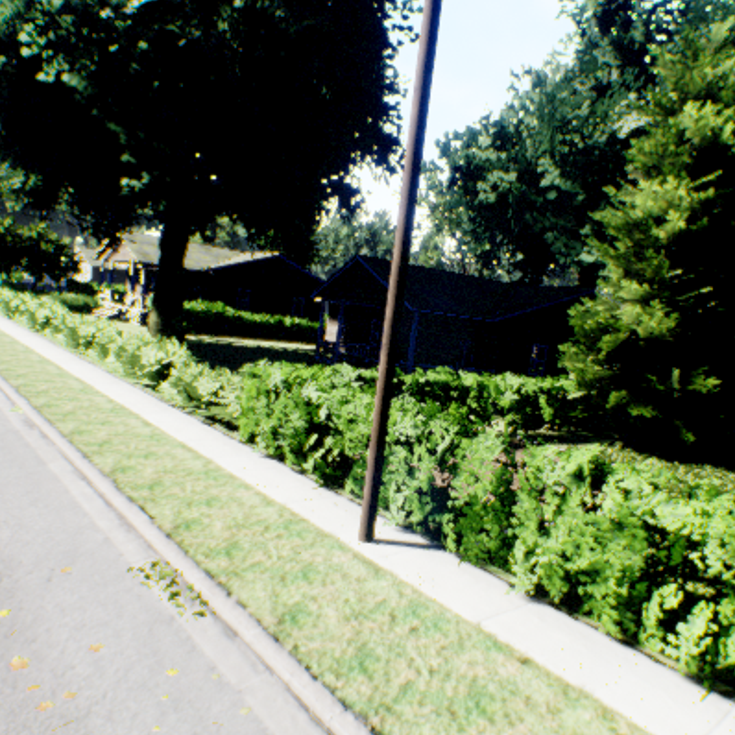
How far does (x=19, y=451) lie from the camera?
10.8m

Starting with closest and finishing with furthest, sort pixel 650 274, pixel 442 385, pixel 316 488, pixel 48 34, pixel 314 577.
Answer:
pixel 314 577, pixel 316 488, pixel 442 385, pixel 650 274, pixel 48 34

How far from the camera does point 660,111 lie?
17.4 metres

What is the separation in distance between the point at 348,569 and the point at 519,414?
37.6 feet

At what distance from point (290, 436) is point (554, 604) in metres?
5.94

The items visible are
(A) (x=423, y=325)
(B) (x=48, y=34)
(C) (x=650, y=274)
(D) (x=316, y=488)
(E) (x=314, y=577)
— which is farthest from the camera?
(A) (x=423, y=325)

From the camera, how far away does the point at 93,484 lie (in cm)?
946

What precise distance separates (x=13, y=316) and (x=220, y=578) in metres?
33.8

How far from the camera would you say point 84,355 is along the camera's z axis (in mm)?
23524

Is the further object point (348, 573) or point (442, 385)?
point (442, 385)

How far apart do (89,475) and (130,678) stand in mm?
5460

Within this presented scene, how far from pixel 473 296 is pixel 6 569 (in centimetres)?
2518

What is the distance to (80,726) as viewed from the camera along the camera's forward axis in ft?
14.0

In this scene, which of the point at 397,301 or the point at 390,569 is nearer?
the point at 390,569

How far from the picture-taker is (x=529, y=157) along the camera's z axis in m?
39.3

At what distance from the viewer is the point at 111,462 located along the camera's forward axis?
1031 cm

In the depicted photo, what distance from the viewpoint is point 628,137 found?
102 feet

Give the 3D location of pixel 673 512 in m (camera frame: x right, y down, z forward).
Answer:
(3.09, 1.47, 5.63)

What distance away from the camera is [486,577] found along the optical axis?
23.5ft

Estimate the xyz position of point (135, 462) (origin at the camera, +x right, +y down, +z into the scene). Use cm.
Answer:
(-393, 168, 1046)

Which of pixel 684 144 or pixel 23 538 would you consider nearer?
pixel 23 538

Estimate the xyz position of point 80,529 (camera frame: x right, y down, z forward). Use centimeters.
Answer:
(-361, 209, 774)

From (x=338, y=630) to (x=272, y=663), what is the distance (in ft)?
2.52
